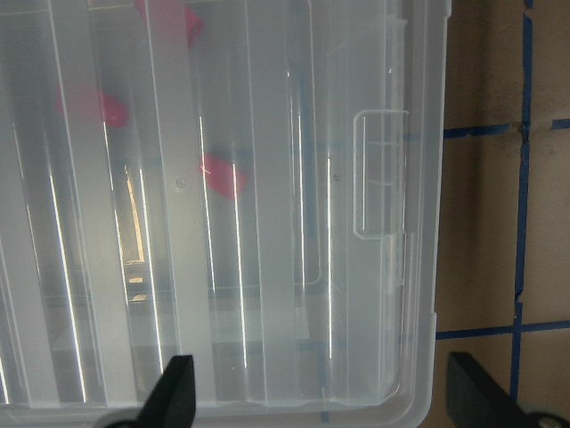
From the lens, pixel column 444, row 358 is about 20 in away.
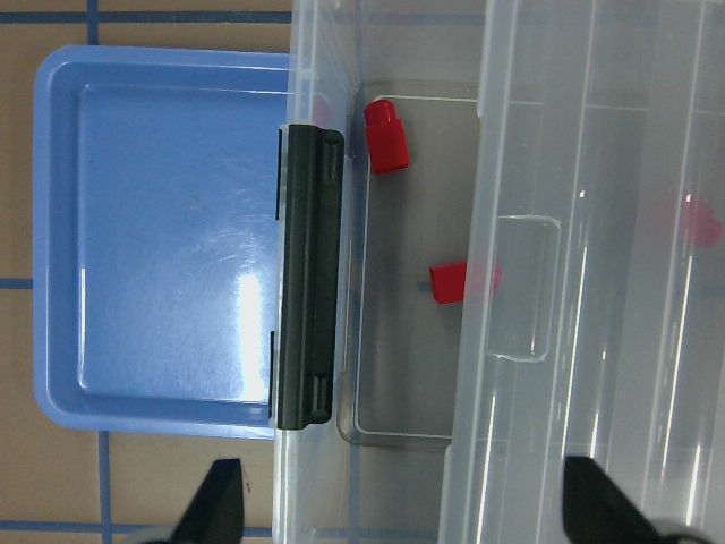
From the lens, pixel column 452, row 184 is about 18 in away.
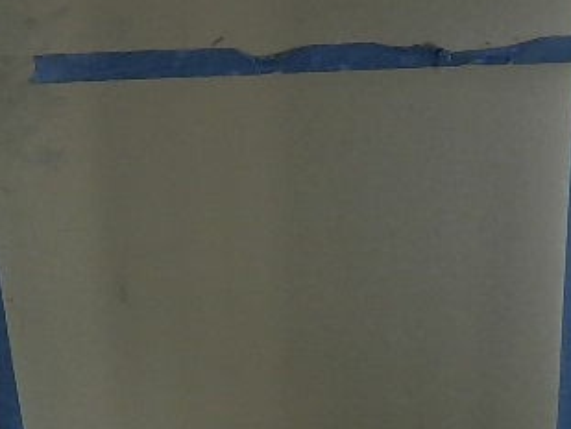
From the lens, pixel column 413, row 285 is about 14 in away.
